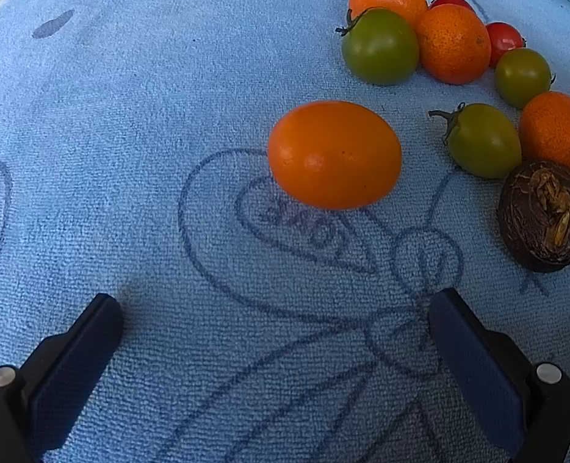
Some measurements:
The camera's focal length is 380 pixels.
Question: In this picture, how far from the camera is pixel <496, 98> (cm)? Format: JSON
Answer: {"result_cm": 15.5}

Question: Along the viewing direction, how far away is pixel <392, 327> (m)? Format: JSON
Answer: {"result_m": 0.113}

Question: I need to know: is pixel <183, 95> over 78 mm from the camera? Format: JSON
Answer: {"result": true}

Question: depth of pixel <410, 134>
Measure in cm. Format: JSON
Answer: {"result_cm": 14.6}

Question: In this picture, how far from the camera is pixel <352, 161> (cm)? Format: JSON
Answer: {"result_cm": 11.1}

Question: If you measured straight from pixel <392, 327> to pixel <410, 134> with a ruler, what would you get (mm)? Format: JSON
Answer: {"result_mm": 80}

